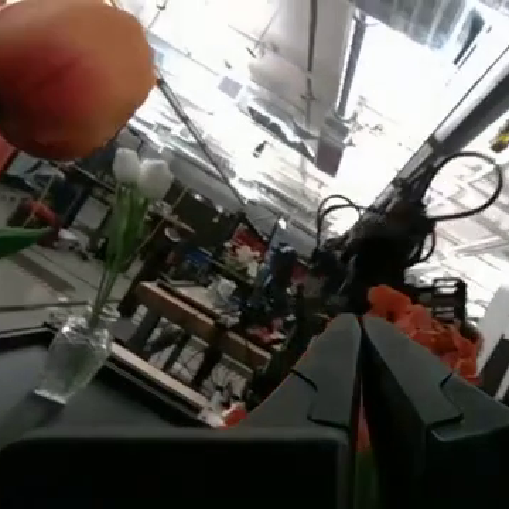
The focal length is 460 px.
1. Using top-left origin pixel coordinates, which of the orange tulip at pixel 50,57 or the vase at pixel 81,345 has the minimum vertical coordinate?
the orange tulip
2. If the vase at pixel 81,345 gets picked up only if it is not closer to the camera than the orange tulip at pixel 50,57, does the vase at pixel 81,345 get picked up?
yes
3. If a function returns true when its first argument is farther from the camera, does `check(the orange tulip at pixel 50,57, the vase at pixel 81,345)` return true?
no
